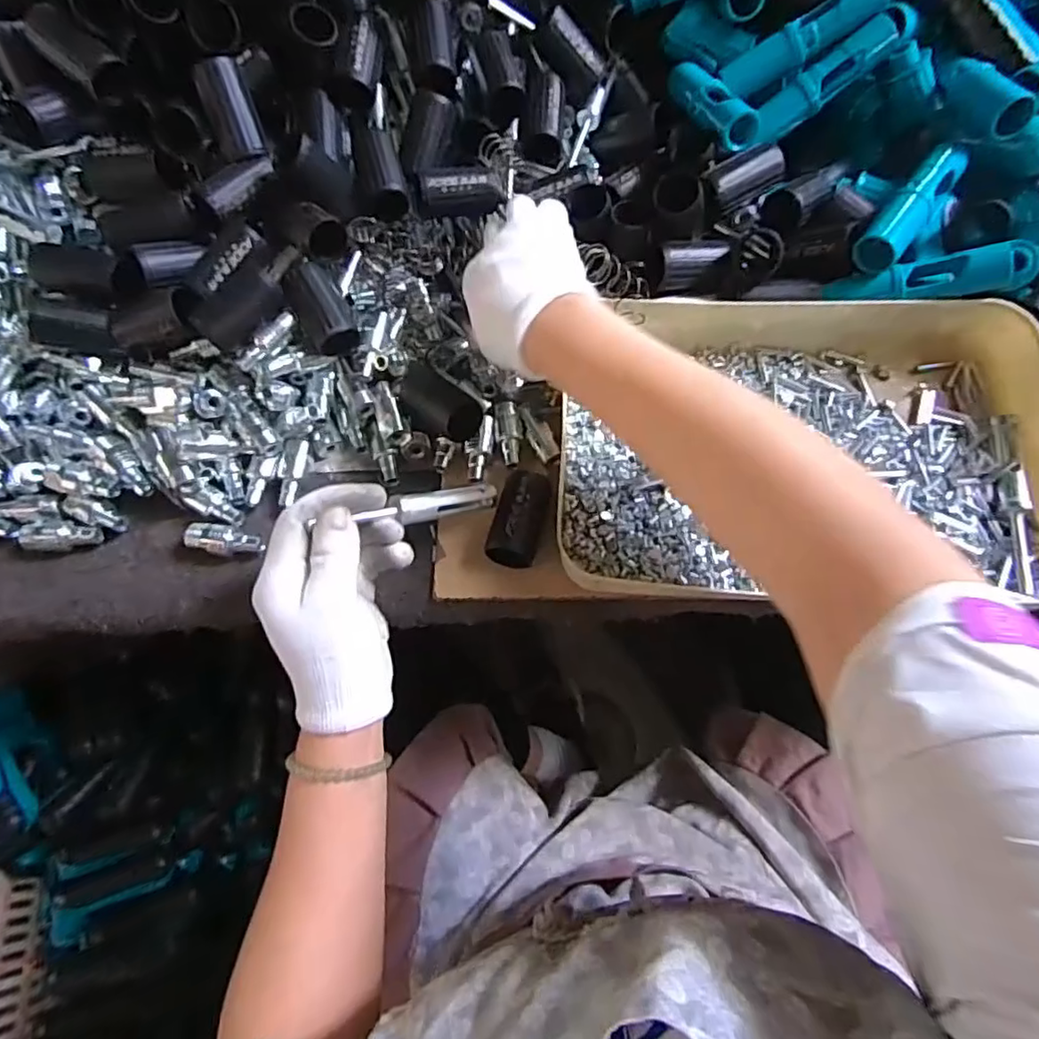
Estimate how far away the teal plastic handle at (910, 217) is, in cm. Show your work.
Edge pixels: (967, 152), (860, 272)
Actual size ≈ 11.7 cm
Size in the image = √((967 − 860)² + (272 − 152)²) = 161 px
Focal length ≈ 620 px
Depth = focal length × actual size / size in the image = 620 × 11.7 / 161 = 45.1 cm
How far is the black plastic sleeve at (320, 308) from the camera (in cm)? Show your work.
Edge pixels: (299, 262), (342, 355)
Actual size ≈ 7.5 cm
Size in the image = √((342 − 299)² + (355 − 262)²) = 102 px
Depth = focal length × actual size / size in the image = 620 × 7.5 / 102 = 45.6 cm
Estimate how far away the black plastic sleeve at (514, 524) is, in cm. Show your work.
Edge pixels: (534, 470), (505, 567)
Actual size ≈ 6.9 cm
Size in the image = √((534 − 505)² + (567 − 470)²) = 101 px
Depth = focal length × actual size / size in the image = 620 × 6.9 / 101 = 42.4 cm
